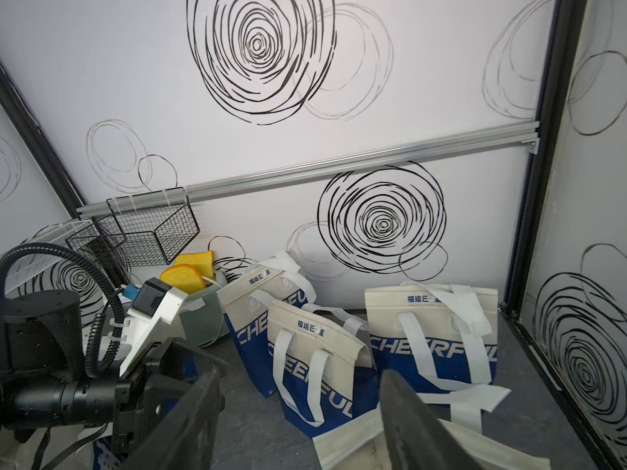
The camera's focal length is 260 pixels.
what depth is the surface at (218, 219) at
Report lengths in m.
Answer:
0.764
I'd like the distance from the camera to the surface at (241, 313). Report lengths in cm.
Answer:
54.1
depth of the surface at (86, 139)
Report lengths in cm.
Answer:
69.5
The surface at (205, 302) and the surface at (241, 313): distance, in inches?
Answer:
9.5
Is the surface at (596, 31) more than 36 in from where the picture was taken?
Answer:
No.
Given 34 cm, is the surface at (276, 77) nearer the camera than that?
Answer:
No.
